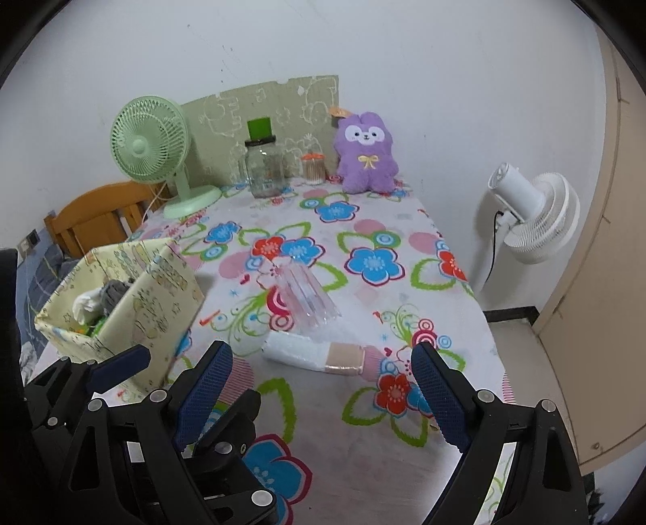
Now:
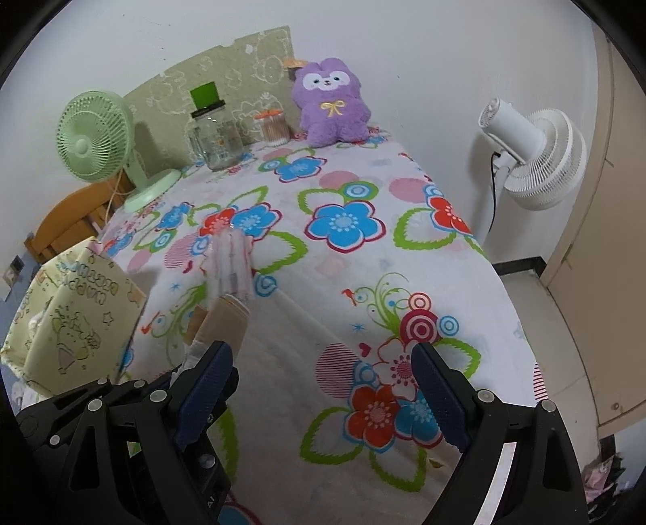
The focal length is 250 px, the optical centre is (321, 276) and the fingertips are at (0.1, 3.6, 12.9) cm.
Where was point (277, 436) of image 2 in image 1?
[325, 405]
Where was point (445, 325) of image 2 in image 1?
[442, 341]
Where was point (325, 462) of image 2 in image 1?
[360, 423]
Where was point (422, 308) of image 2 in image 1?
[427, 329]
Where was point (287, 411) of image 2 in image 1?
[333, 388]
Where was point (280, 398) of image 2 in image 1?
[328, 379]
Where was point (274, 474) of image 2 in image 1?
[322, 433]
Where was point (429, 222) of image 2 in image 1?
[437, 270]
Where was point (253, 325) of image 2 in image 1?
[308, 329]
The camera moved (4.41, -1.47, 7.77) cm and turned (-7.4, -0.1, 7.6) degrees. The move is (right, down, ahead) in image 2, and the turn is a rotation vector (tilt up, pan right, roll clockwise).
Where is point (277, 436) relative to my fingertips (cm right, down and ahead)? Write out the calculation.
Same point in image 1: (325, 405)
Lens distortion: too large to triangulate
Depth by eye: about 12.8 cm
Right of the camera: about -2.7 cm
Down from the camera: about 9.8 cm
Offset = (right, down, depth) - fingertips = (-2.7, 9.8, 12.8) - (0.1, 3.6, 12.9) = (-2.8, 6.2, -0.1) cm
If I closed now, would that point be between the fingertips? no
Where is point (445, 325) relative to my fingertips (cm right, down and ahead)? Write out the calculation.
Same point in image 1: (442, 341)
Lens distortion: too large to triangulate
Depth by eye: about 15.8 cm
Right of the camera: about 8.7 cm
Down from the camera: about 3.4 cm
Offset = (right, down, depth) - fingertips = (8.7, 3.4, 15.8) - (0.1, 3.6, 12.9) = (8.6, -0.2, 2.9) cm
If I closed now, would that point be between the fingertips? no
